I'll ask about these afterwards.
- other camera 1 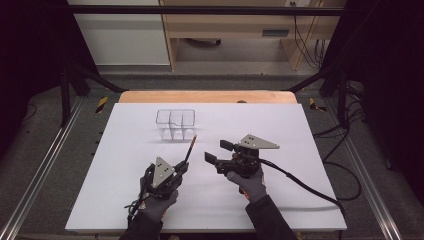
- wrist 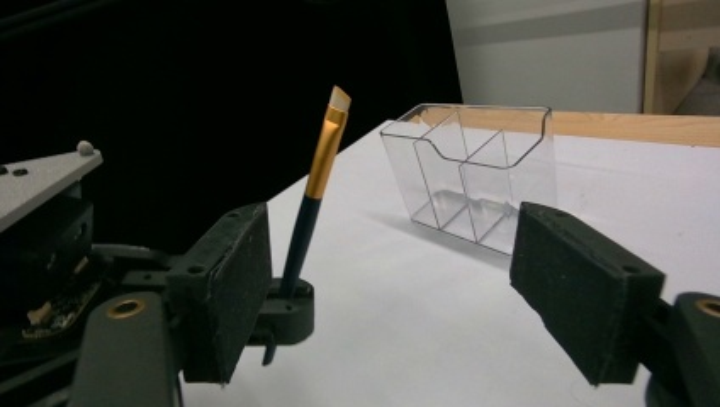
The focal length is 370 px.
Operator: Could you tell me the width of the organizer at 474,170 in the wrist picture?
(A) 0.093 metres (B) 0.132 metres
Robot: (B) 0.132 metres
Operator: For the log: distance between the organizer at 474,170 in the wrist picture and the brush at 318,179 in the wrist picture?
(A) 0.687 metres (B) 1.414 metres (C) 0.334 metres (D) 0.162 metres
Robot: (D) 0.162 metres
